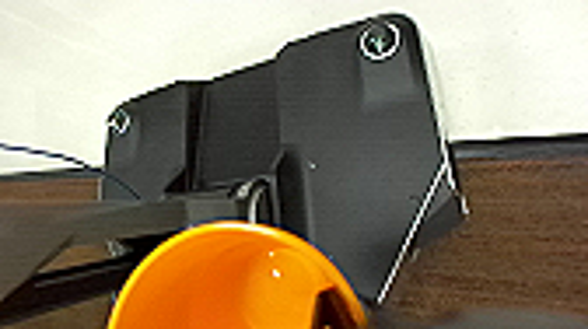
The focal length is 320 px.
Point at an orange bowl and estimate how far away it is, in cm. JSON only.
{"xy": [232, 281], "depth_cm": 16.1}
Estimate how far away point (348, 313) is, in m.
0.12
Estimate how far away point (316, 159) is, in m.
0.46
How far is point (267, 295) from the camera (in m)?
0.16
